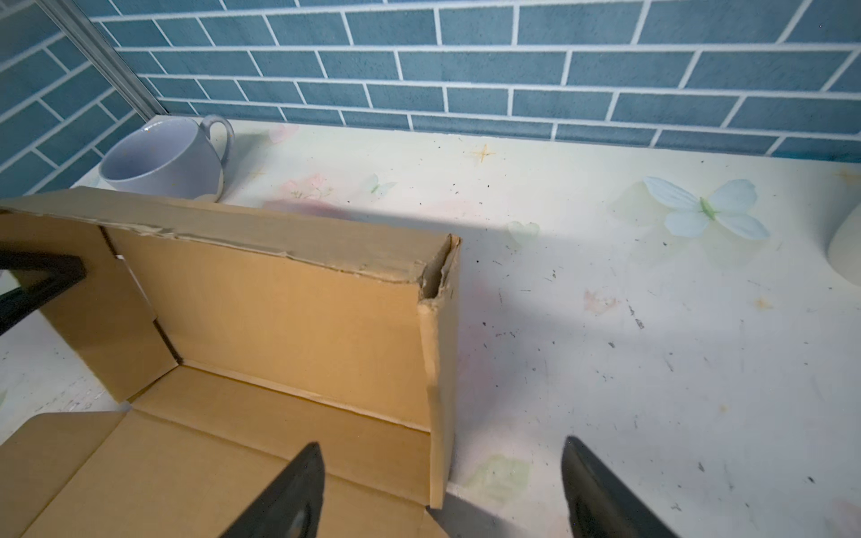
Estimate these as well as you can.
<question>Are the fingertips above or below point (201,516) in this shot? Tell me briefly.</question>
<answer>The fingertips appear above point (201,516) in the shot.</answer>
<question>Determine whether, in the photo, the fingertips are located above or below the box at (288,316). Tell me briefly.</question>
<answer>In the photo, the fingertips are below the box at (288,316).</answer>
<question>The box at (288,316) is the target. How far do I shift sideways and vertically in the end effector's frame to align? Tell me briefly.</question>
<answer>Go 4.2 inches to the left and 1.2 inches down.</answer>
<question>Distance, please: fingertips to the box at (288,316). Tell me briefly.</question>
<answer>roughly 6.4 inches</answer>
